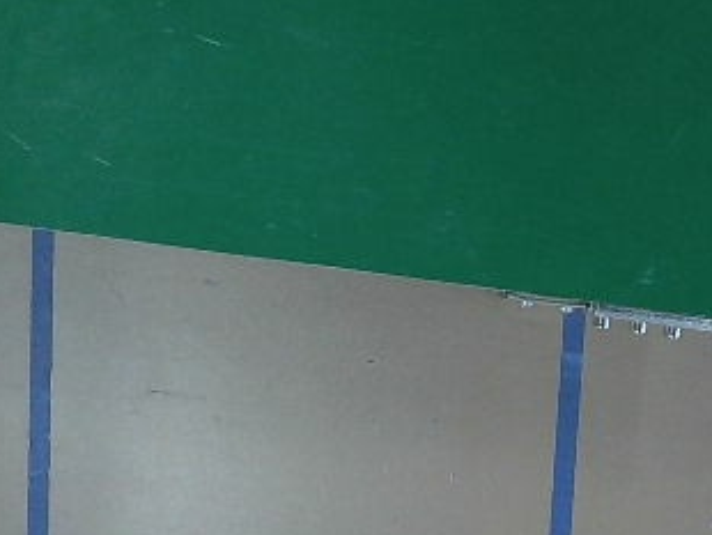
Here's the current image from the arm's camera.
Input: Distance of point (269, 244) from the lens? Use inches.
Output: 16.5 in
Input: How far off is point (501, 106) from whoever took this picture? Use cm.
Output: 41.3 cm
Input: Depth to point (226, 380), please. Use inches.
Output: 19.5 in
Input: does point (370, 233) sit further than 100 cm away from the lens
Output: no
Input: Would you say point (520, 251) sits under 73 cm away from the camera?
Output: yes
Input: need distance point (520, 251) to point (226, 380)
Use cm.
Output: 16.0 cm
